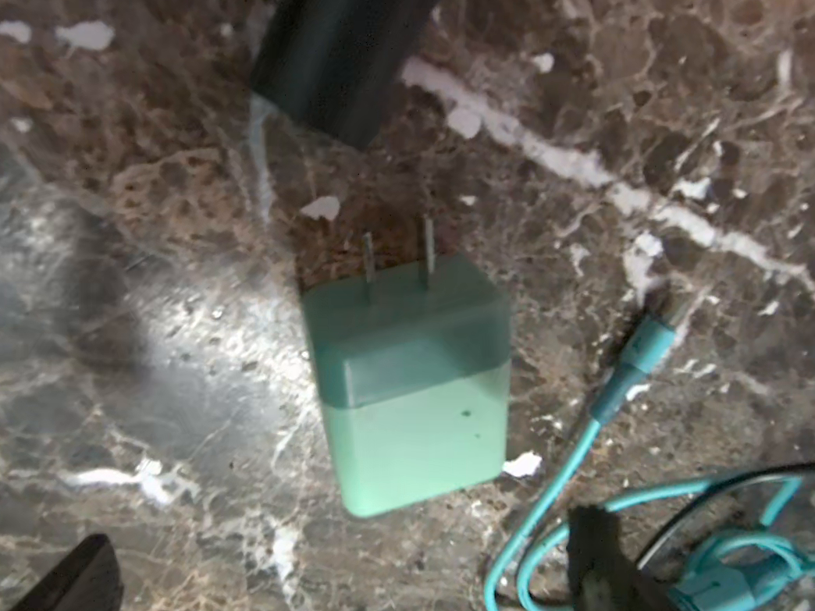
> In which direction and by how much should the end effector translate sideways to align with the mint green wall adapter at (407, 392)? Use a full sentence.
I need to move sideways to line up with the mint green wall adapter at (407, 392), and the move is 0.5 in right.
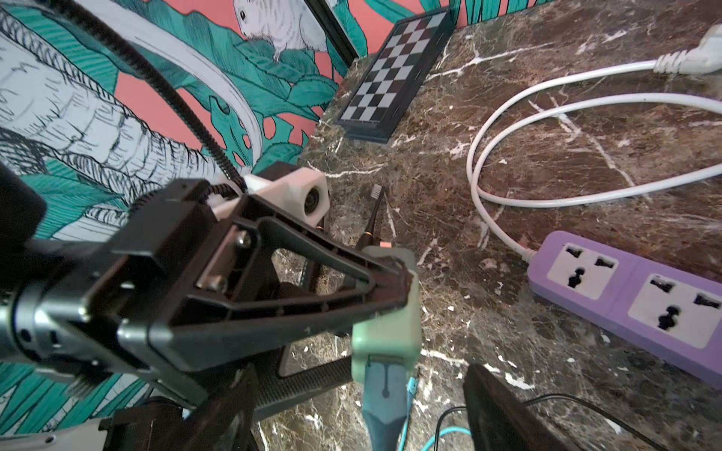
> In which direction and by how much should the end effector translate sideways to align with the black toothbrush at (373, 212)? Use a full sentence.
I need to move sideways to line up with the black toothbrush at (373, 212), and the move is 0.8 in right.
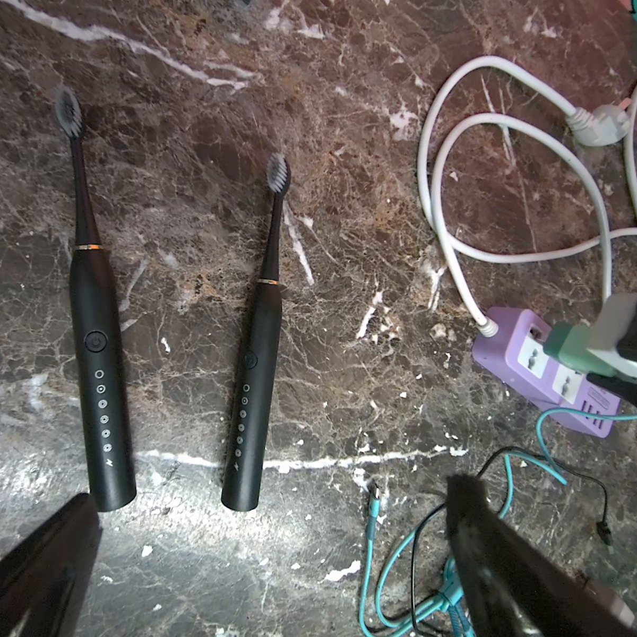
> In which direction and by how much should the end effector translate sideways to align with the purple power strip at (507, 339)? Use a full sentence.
I need to move sideways to line up with the purple power strip at (507, 339), and the move is 7.5 in right.
